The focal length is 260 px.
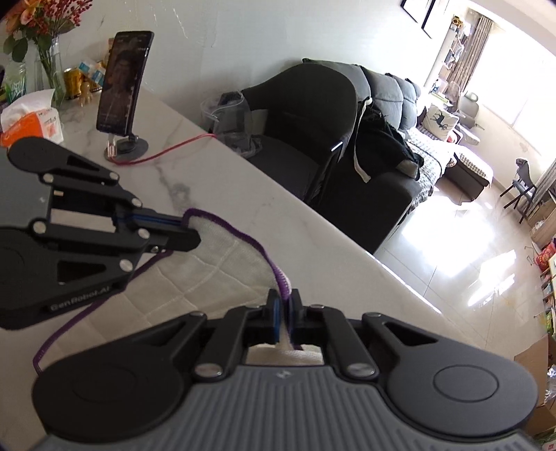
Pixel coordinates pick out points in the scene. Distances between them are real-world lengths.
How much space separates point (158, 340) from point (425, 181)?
172.0 centimetres

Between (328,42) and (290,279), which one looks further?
(328,42)

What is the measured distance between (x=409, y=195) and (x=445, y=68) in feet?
11.809

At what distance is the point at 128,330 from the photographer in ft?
0.661

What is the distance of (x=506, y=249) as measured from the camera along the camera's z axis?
207.3 centimetres

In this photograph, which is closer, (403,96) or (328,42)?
(328,42)

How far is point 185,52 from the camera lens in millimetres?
694

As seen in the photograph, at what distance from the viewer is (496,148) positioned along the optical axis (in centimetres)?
306.4

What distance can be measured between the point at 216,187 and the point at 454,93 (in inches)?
180.67

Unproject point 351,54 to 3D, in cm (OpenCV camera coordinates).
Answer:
(42.1, -115.6, 136.0)

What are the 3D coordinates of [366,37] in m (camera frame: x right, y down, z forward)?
(0.544, -1.320, 1.324)

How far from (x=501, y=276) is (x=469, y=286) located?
65.1 cm

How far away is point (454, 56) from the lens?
2652 mm

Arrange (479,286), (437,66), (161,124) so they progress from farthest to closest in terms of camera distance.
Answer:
1. (437,66)
2. (479,286)
3. (161,124)

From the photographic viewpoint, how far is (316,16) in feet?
3.094

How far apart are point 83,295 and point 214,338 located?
6.9cm

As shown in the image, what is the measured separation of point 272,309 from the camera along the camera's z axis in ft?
0.331

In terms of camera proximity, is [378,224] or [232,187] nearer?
[232,187]

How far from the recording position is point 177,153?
0.403 m

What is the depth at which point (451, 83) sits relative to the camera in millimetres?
3124

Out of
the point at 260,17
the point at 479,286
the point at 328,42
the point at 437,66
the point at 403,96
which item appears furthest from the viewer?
the point at 437,66

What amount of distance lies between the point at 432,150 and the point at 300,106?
1.627 metres

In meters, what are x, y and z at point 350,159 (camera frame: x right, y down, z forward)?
(0.258, -0.292, 0.988)
